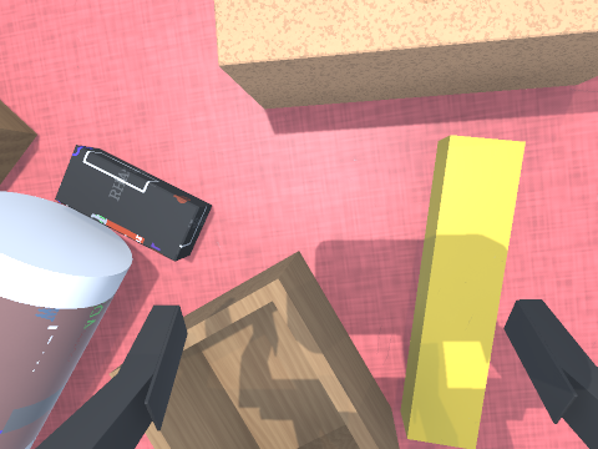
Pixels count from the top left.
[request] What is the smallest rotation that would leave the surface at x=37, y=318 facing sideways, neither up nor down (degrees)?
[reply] 44
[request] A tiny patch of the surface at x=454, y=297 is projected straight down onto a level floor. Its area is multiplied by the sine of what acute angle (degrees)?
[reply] 90
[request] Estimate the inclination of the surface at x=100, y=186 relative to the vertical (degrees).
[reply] 90
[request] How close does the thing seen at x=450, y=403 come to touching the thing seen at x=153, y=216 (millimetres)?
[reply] 103
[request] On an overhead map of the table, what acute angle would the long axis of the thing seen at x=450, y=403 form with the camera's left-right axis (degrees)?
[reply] 84
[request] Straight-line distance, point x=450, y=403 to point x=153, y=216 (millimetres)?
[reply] 154
